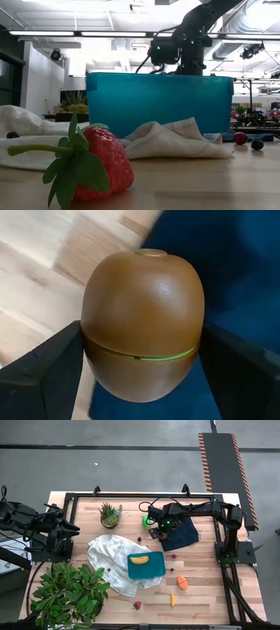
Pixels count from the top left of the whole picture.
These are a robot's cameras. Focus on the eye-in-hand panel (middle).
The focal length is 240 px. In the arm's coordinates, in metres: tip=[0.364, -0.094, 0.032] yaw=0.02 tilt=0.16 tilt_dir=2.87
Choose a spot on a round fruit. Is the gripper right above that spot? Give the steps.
Round fruit: pixel (143, 334)
Where the gripper would land: (143, 330)
Gap right in the image ~ 0.001 m
Gap up in the image ~ 0.011 m
Image right, in the arm's axes = (cos(yaw), sin(yaw)) = (cos(0.02), sin(0.02)) = (1.000, 0.020)
Image up, in the arm's axes = (-sin(yaw), cos(yaw)) = (-0.020, 1.000)
Move = gap right * image right + gap up * image up = 0.001 * (1.000, 0.020) + 0.011 * (-0.020, 1.000) = (0.001, 0.011) m
Target = tip + move = (0.364, -0.094) + (0.001, 0.011) = (0.365, -0.083) m
Length of the move = sqrt(0.001**2 + 0.011**2) = 0.011 m
Lined up (within 0.02 m)? 0.011 < 0.02, so yes
